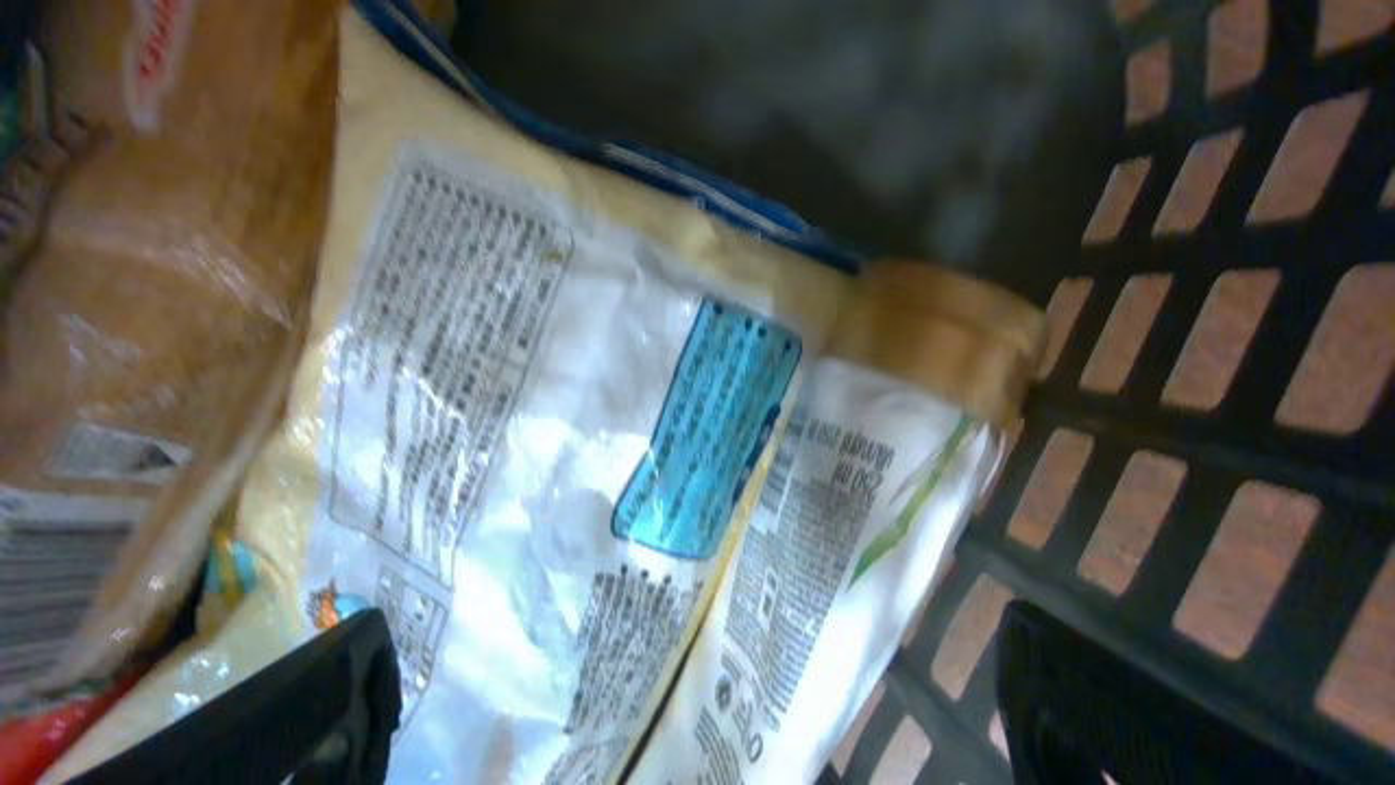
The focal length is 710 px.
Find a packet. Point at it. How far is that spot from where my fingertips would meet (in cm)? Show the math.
Where the fingertips would meet: at (694, 645), depth ≈ 9.5 cm
Packet: at (912, 391), depth ≈ 15.2 cm
Forward = object depth - fingertip depth = 15.2 - 9.5 = 5.7 cm
Right of the fingertips ≈ 4.6 cm
Down from the fingertips ≈ -3.4 cm
Total distance = √(forward² + right² + down²) = √(5.7² + 4.6² + (-3.4)²) = 8.1 cm
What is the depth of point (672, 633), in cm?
17.5
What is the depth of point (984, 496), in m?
0.168
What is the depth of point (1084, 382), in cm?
15.2
